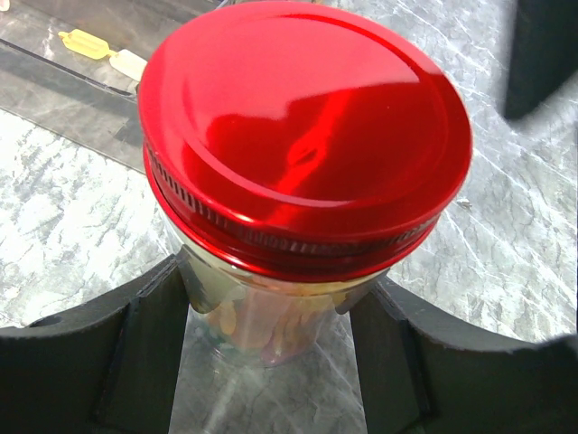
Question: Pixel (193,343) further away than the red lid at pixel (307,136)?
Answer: yes

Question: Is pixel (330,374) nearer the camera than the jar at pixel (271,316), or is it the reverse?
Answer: the jar at pixel (271,316)

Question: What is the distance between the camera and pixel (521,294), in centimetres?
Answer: 19.2cm

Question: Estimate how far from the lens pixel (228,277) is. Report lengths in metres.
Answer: 0.069m

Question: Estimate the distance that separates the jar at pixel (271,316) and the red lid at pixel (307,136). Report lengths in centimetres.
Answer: 4.5cm

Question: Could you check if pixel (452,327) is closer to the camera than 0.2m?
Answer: yes

